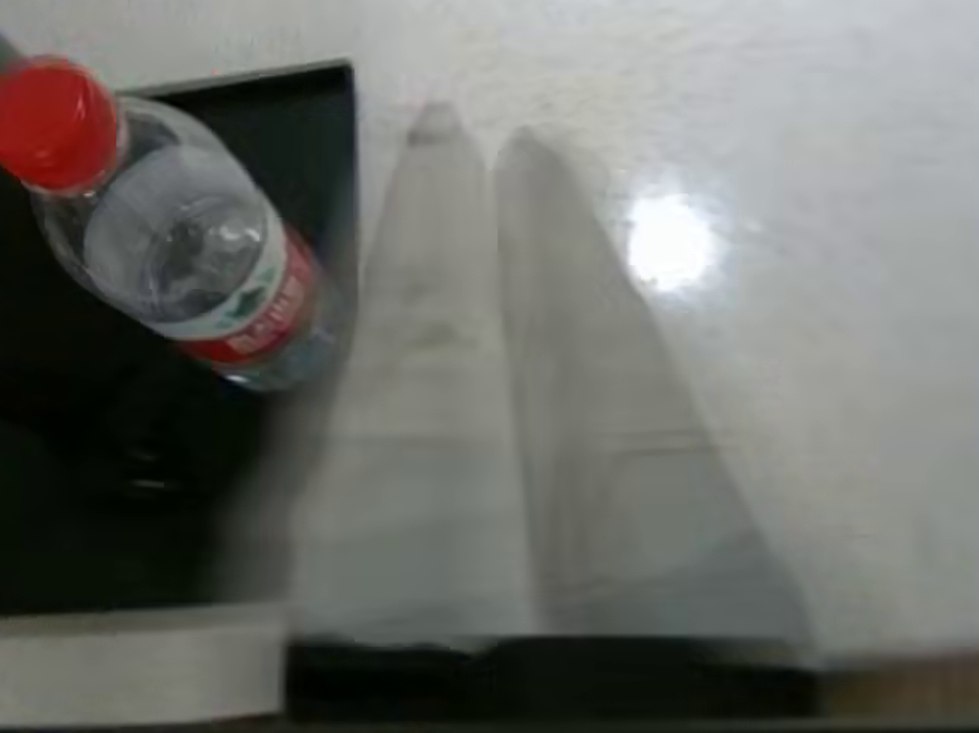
[INFO] closer: the red cap or the black kettle tray: the red cap
[INFO] the red cap width across: 1.4 in
[INFO] the bottle distance to camera: 11.4 in
